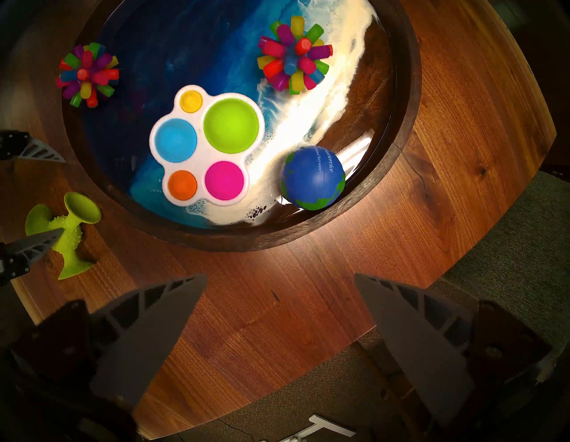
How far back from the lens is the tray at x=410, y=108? 0.217 m.
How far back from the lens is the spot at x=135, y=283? 0.266 m.
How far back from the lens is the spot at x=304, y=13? 0.224 m.
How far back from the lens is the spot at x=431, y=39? 0.251 m.
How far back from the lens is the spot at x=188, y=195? 0.239 m.
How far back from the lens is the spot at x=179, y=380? 0.291 m.
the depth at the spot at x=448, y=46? 0.254 m.
